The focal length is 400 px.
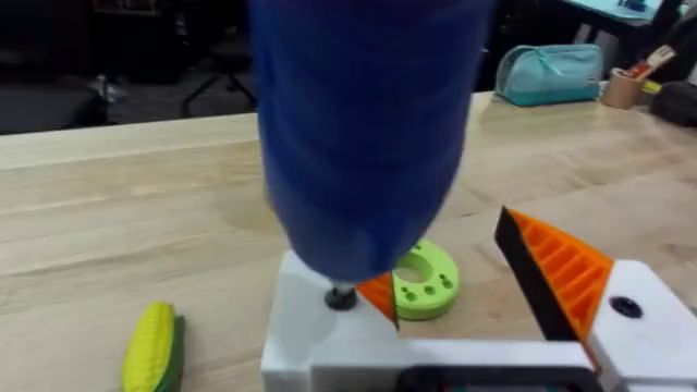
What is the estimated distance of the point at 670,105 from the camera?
0.773m

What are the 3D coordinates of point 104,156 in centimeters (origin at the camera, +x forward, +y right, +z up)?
(42.4, -25.8, 4.7)

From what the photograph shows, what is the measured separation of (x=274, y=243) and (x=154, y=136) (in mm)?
221

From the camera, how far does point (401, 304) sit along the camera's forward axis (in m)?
0.334

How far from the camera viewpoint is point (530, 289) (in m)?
0.133

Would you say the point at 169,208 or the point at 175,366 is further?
the point at 169,208

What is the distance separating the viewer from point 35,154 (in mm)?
403

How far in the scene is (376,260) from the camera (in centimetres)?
9.2

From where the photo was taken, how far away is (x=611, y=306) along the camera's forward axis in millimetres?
105

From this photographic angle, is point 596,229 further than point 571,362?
Yes

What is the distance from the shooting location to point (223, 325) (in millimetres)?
300

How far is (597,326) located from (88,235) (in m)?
0.368

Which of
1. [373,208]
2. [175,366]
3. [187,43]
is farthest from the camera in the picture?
[187,43]

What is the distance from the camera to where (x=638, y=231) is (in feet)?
1.688

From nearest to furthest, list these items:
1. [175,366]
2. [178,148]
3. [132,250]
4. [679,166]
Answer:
[175,366], [132,250], [178,148], [679,166]

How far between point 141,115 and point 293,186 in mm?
2192

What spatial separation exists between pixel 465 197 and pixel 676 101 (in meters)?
0.586

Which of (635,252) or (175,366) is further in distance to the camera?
(635,252)

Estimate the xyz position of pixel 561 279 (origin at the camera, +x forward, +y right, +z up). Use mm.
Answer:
(121, 66, -24)

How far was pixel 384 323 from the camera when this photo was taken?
0.095 m

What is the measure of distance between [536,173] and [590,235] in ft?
0.418

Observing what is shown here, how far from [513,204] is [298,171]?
484mm

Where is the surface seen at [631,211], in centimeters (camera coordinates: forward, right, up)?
(54.6, 39.4, -1.6)
